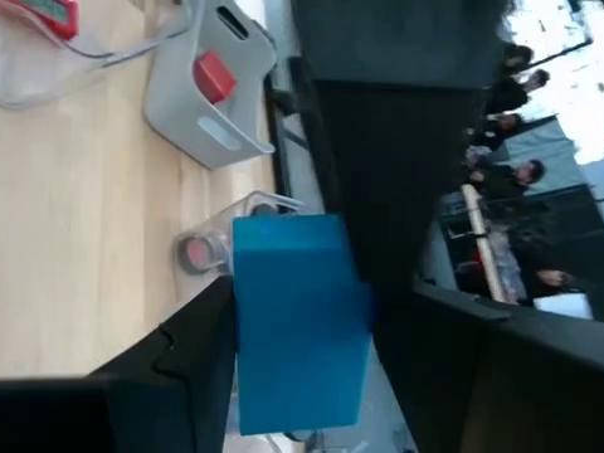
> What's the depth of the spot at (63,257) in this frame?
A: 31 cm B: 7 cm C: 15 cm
A: 31 cm
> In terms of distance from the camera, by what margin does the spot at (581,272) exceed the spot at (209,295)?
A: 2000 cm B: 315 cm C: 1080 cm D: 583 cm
B: 315 cm
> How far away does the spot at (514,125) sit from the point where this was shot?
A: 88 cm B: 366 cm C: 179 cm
B: 366 cm
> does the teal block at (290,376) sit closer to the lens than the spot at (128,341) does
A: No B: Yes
B: Yes
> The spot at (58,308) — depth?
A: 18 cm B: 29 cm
B: 29 cm
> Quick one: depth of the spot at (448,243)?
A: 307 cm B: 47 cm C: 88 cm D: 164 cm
A: 307 cm
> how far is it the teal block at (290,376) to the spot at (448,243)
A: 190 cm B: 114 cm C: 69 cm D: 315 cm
D: 315 cm
